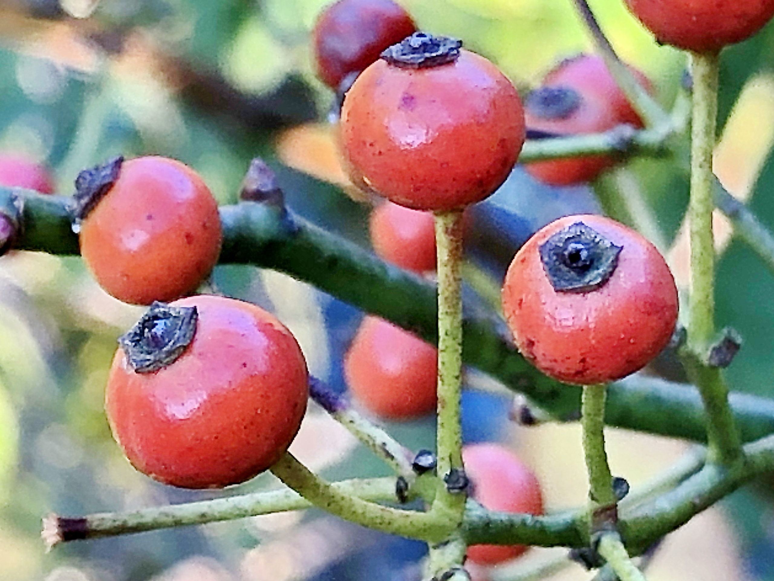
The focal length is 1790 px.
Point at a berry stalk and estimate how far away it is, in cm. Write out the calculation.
Position in the image: (705, 263)
Edges: (696, 53), (714, 458)
Span in the image = √((714 - 696)² + (458 - 53)²) = 405 px
Physical span ≈ 1.9 cm
Distance = focal length · physical span / span in the image = 1790 · 1.9 / 405 = 8.4 cm
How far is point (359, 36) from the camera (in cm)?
10.1
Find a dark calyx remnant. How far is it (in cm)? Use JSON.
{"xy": [578, 259], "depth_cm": 6.9}
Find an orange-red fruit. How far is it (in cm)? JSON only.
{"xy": [212, 399], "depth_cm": 6.9}
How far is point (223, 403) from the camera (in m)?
0.069
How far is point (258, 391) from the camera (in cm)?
6.9
